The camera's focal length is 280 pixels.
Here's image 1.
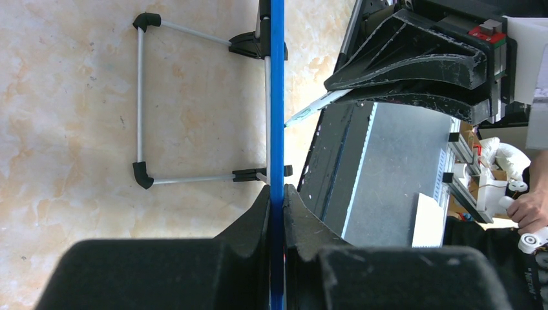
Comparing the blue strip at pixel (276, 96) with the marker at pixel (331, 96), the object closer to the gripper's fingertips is the blue strip.
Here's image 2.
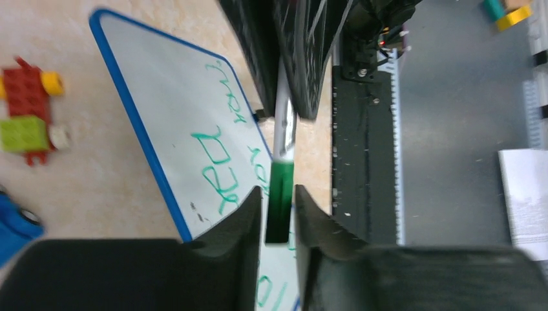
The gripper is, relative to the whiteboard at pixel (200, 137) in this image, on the right.
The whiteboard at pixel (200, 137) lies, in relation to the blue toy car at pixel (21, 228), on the right side of it in the image.
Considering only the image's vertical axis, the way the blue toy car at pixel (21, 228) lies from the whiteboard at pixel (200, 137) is down.
